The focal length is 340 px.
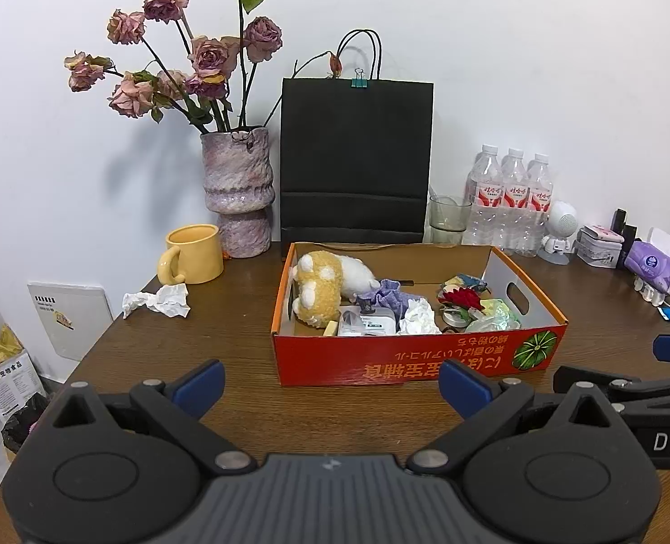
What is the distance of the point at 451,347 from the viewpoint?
319mm

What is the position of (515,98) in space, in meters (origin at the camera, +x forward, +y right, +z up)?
(0.561, 0.376, 0.364)

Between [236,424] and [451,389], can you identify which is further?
[236,424]

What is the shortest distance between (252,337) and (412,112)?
422mm

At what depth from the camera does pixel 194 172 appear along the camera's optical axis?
671 mm

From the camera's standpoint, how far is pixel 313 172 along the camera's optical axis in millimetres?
556

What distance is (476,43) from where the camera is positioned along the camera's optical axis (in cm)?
51.8

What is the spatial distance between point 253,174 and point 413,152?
0.900 feet

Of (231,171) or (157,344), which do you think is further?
(231,171)

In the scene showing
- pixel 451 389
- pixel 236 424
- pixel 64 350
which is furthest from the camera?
pixel 64 350

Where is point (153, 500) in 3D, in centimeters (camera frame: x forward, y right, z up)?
(4.1, -3.1, -3.9)

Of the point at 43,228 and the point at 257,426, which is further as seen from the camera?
the point at 43,228

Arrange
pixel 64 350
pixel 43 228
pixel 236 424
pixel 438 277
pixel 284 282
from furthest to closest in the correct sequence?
pixel 64 350, pixel 43 228, pixel 438 277, pixel 284 282, pixel 236 424

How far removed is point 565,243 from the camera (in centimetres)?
64.4

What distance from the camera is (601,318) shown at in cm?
44.4

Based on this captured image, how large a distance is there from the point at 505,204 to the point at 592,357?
14.19 inches

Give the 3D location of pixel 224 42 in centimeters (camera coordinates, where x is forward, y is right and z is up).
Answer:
(39.1, -16.0, 33.7)

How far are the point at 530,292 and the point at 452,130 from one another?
0.377 m

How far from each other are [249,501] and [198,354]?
0.377 m

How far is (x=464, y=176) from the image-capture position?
652 mm

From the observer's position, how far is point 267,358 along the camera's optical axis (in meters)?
0.383

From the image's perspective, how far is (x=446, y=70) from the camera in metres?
0.553

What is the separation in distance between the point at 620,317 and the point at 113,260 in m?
1.168
